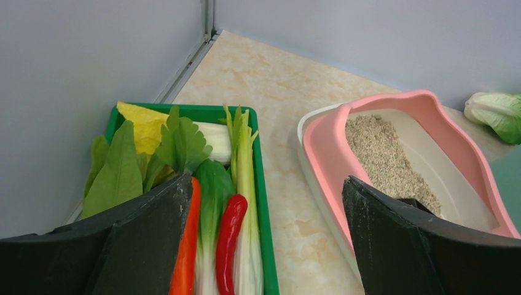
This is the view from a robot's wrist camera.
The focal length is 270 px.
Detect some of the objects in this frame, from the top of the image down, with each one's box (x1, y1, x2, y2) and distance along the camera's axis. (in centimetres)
- pink and white litter box: [297, 90, 520, 281], 48.6 cm
- green cabbage: [464, 92, 521, 144], 63.1 cm
- yellow vegetable: [117, 101, 231, 165], 38.7 cm
- green plastic tray: [106, 103, 280, 295], 48.2 cm
- green leafy vegetable: [224, 105, 263, 295], 33.9 cm
- green leafy vegetable: [155, 106, 212, 174], 36.9 cm
- green leafy vegetable: [82, 120, 143, 218], 31.8 cm
- green leafy vegetable: [84, 136, 109, 198], 36.5 cm
- green leafy vegetable: [138, 153, 147, 181], 33.4 cm
- green leafy vegetable: [143, 153, 166, 194], 34.9 cm
- green leafy vegetable: [194, 159, 235, 295], 37.7 cm
- orange carrot: [169, 176, 201, 295], 30.6 cm
- red chili pepper: [216, 194, 248, 295], 35.0 cm

